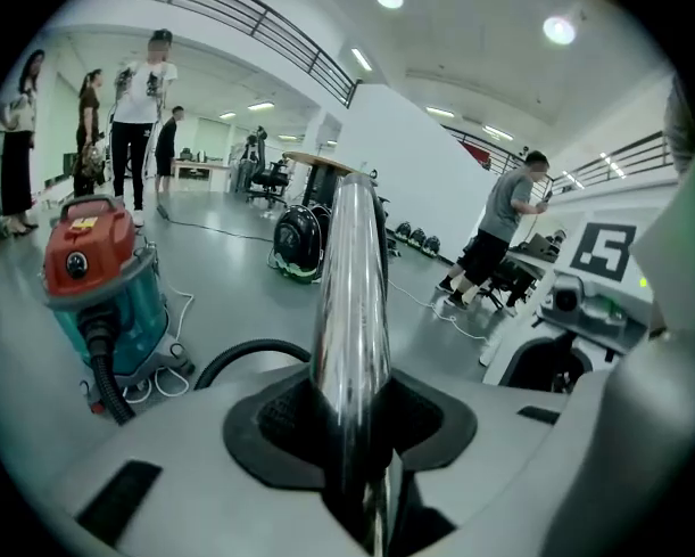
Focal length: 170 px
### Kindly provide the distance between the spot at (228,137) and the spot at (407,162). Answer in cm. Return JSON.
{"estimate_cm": 723}

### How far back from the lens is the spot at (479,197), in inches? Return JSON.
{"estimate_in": 116}

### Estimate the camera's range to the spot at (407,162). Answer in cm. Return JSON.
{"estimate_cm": 331}

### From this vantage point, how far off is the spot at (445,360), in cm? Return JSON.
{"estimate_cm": 83}

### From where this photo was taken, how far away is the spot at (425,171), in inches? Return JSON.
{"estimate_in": 127}

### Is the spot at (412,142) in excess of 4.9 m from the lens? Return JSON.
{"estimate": false}

